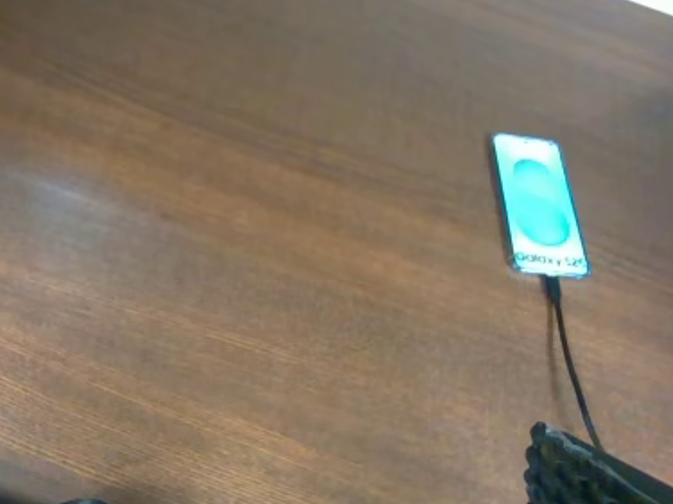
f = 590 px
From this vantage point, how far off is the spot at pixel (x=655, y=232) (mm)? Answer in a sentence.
The depth of the spot at pixel (x=655, y=232) is 591mm.
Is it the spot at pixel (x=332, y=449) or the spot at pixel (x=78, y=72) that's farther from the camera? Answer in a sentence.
Between the spot at pixel (x=332, y=449) and the spot at pixel (x=78, y=72), the greater distance from the camera belongs to the spot at pixel (x=78, y=72).
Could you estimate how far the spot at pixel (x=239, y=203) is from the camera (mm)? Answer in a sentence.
The camera's distance to the spot at pixel (x=239, y=203) comes out to 473mm.
